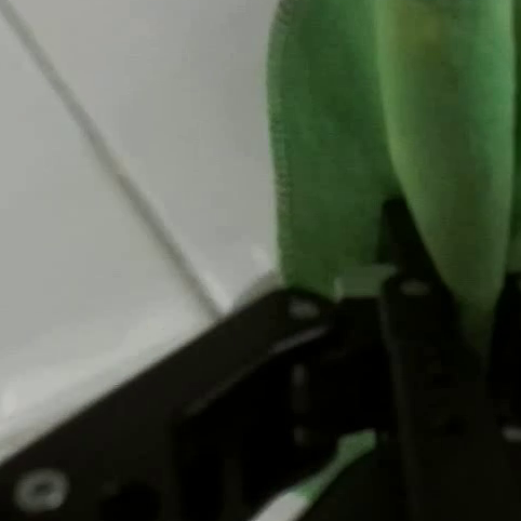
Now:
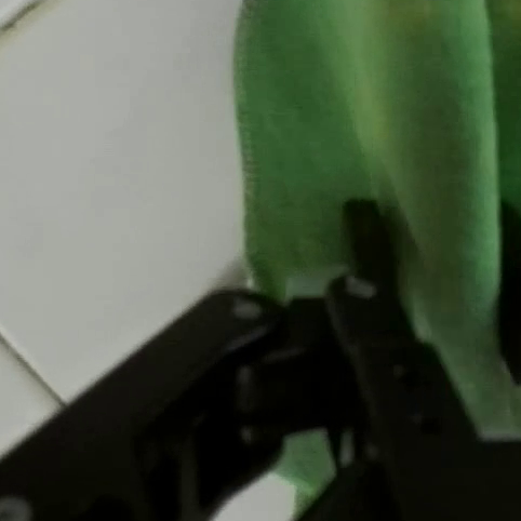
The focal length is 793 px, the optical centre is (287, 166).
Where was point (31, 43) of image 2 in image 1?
out of view
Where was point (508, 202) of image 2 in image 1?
moved
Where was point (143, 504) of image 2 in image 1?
on the gripper
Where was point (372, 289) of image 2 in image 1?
on the gripper
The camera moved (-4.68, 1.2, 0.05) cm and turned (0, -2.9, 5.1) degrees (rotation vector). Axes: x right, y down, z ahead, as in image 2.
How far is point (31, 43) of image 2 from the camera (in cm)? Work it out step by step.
In image 1: out of view, so can't triangulate
Estimated depth ≈ 17.5 cm
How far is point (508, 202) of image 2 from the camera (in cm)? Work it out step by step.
In image 1: it moved, so can't triangulate
Estimated depth ≈ 16.3 cm
